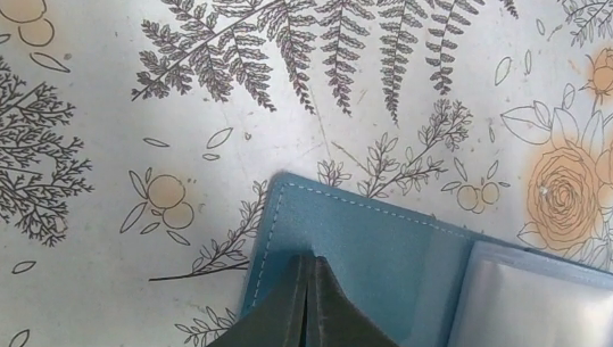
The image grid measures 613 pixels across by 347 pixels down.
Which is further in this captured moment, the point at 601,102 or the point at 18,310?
the point at 601,102

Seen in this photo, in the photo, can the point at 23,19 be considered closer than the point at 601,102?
Yes

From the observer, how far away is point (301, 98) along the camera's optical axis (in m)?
0.154

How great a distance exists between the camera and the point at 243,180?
5.80 inches

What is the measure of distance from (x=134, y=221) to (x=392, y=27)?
0.103 meters

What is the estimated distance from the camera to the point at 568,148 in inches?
7.64

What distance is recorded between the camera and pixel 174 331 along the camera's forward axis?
139 mm

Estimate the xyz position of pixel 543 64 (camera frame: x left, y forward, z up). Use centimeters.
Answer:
(-9.2, 19.0, 4.2)

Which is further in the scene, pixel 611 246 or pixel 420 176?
pixel 611 246

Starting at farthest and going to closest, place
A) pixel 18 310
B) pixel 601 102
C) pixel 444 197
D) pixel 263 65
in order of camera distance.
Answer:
pixel 601 102 → pixel 444 197 → pixel 263 65 → pixel 18 310

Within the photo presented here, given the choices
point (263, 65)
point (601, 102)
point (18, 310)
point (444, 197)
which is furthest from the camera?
point (601, 102)

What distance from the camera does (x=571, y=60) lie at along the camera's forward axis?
195 mm

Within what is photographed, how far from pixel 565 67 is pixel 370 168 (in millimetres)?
97

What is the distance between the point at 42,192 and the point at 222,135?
5.0 cm

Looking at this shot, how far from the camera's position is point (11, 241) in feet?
0.412

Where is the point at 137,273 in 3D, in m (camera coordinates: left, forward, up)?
(0.047, 0.136, -0.028)

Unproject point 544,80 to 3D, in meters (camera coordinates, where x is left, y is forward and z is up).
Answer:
(-0.093, 0.190, 0.036)

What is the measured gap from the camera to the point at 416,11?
17.0cm

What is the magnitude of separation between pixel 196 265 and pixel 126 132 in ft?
0.138

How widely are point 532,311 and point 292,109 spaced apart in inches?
4.10

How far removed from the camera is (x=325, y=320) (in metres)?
0.092

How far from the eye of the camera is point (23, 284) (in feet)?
0.413

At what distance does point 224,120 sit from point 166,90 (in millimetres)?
18
